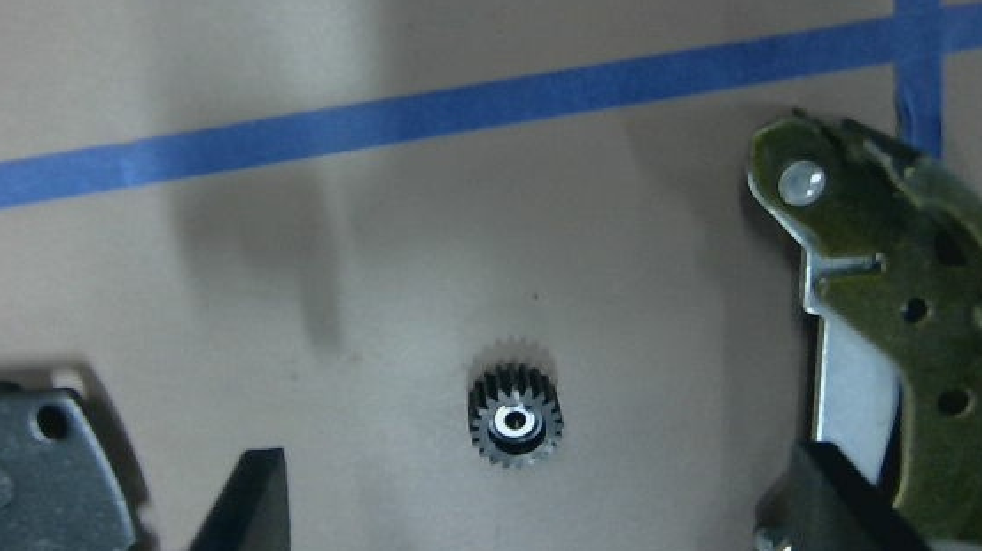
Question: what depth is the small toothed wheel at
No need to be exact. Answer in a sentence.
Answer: Along the camera's viewing axis, the small toothed wheel is 19 cm out.

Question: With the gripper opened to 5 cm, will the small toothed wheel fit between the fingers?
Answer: yes

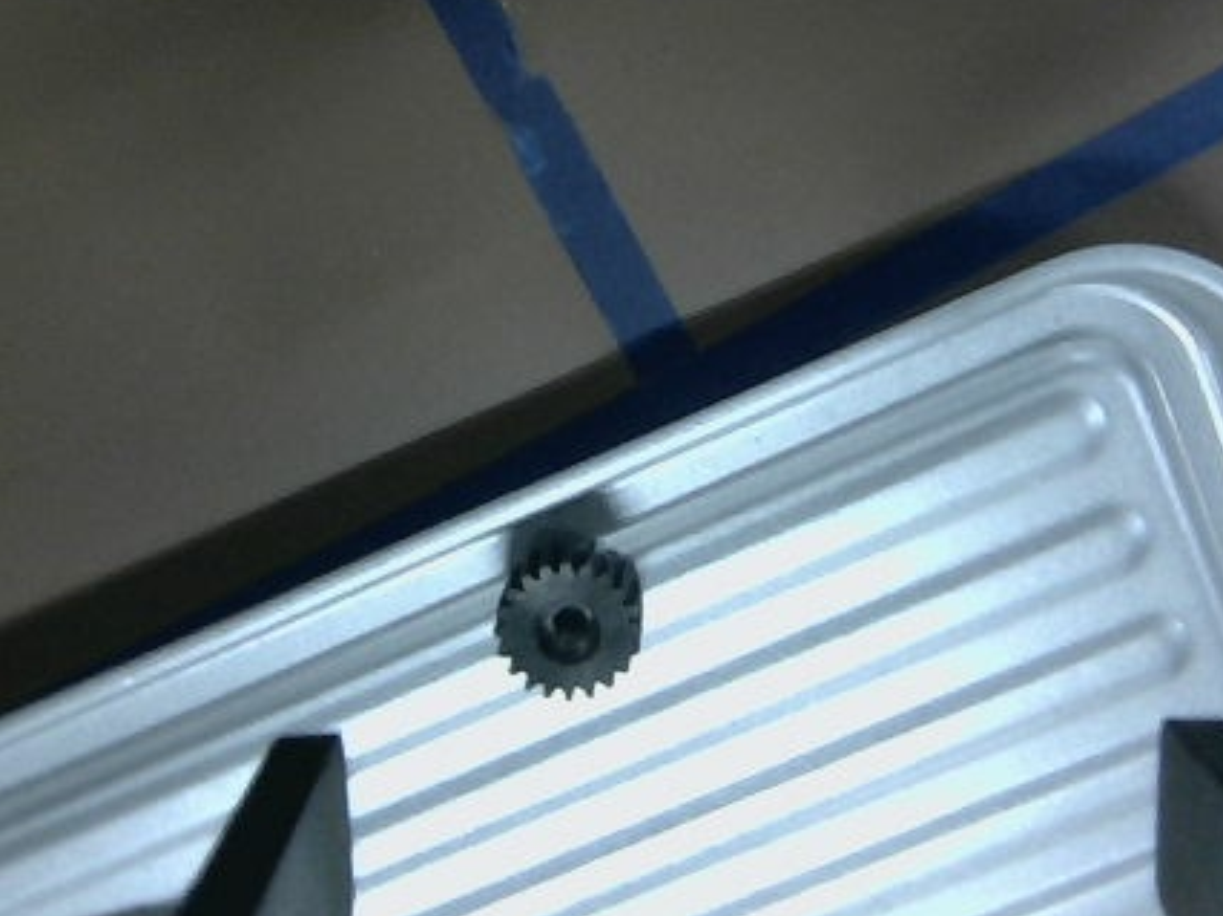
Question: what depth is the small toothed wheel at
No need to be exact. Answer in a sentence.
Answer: Along the camera's viewing axis, the small toothed wheel is 20 cm out.

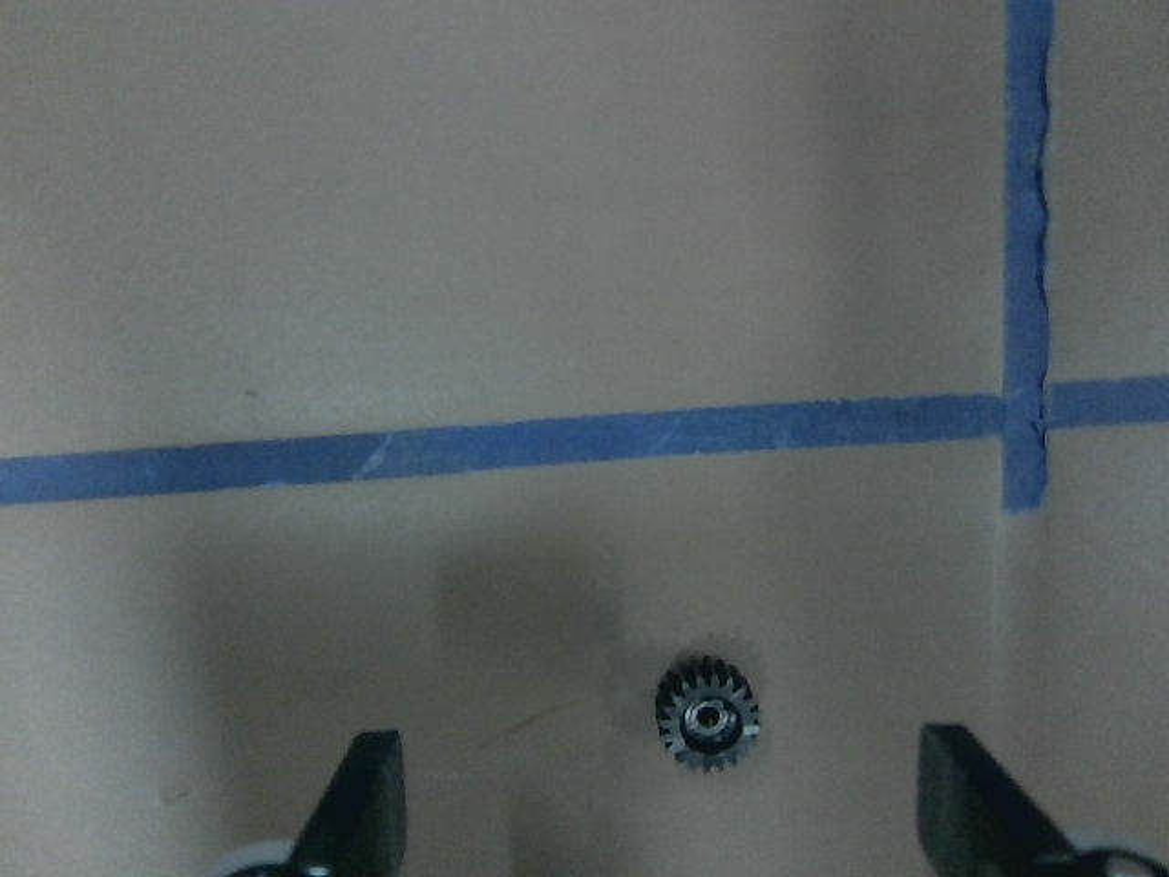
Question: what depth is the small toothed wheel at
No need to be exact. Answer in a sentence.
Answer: Along the camera's viewing axis, the small toothed wheel is 18 cm out.

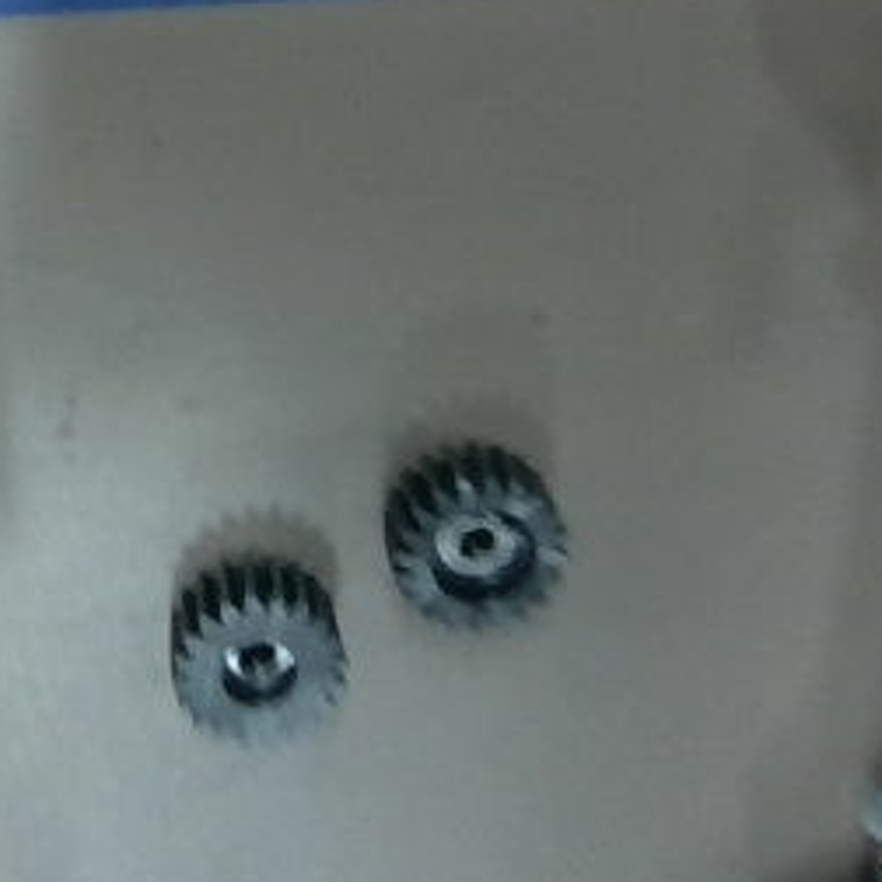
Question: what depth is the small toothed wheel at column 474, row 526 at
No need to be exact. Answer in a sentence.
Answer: Along the camera's viewing axis, the small toothed wheel at column 474, row 526 is 20 cm out.

